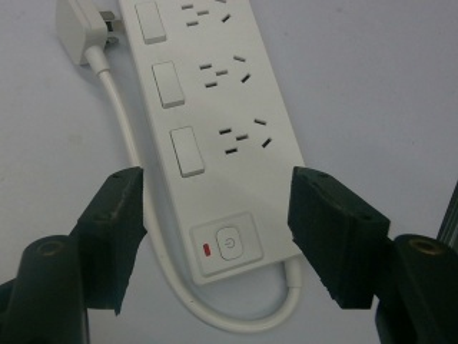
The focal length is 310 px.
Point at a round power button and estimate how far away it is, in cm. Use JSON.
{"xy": [229, 241], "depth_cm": 17.8}
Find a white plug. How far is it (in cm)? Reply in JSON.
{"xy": [79, 23], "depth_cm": 18.4}
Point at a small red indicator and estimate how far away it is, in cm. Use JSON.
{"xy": [208, 251], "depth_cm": 17.6}
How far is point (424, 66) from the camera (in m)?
0.244
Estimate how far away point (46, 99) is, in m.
0.210
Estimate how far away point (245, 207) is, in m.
0.185
